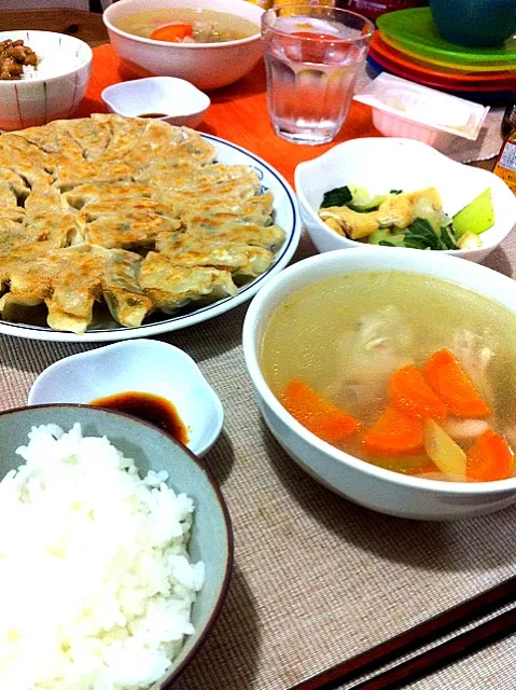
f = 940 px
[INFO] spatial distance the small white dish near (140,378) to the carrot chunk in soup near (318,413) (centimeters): 10.7
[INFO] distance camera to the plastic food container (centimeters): 70.9
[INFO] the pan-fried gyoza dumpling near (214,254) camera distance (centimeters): 52.7
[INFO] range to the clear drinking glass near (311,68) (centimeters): 67.6
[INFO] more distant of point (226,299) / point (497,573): point (226,299)
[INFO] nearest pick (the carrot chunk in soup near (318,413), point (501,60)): carrot chunk in soup near (318,413)
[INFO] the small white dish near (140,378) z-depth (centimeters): 48.7
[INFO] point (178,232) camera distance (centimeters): 55.1
